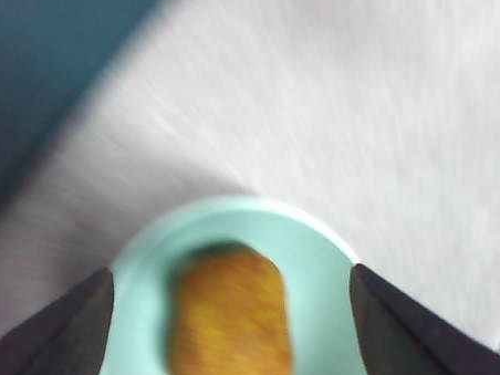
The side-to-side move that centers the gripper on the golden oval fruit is 0.002 meters left.
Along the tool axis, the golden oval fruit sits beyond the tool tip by 0.060 meters.
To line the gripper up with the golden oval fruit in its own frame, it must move 0.064 meters down.
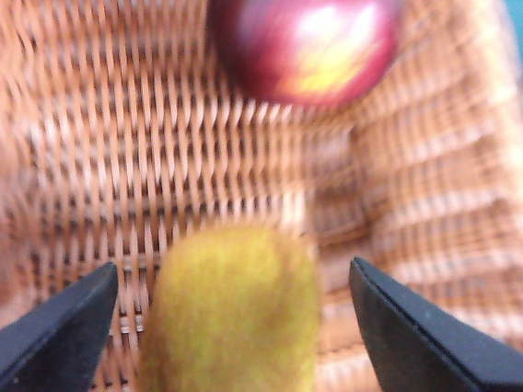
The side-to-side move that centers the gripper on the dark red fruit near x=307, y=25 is 0.021 meters right.
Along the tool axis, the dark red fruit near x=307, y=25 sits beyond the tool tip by 0.032 meters.
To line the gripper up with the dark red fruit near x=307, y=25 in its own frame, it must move 0.068 meters up.
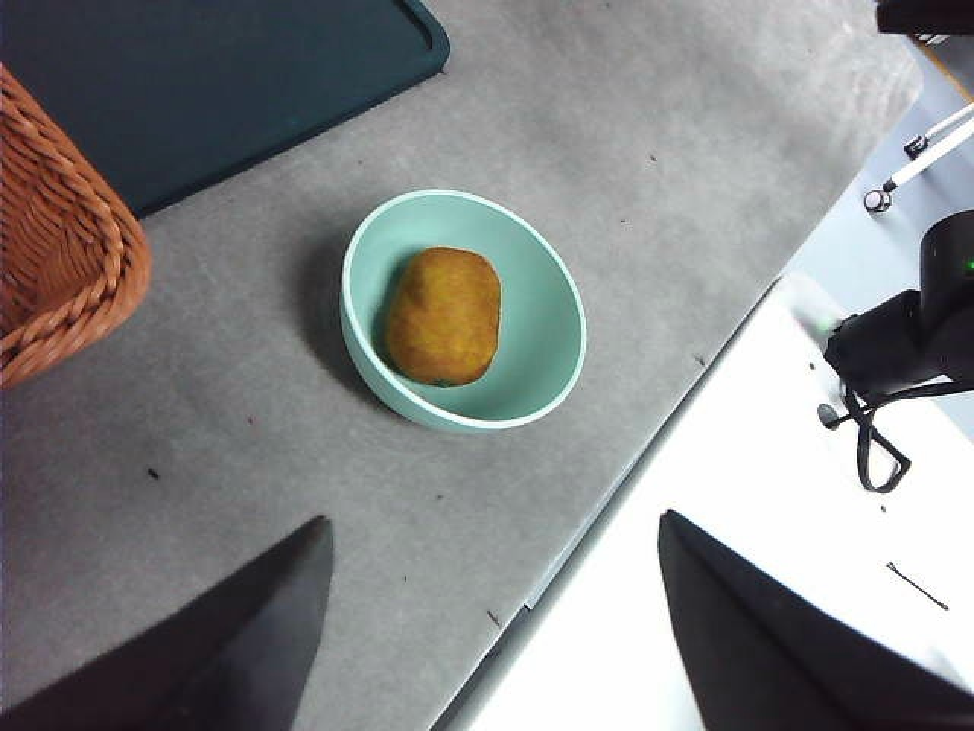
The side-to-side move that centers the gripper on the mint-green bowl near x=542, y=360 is 0.021 meters right.
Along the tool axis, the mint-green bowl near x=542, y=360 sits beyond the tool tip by 0.219 meters.
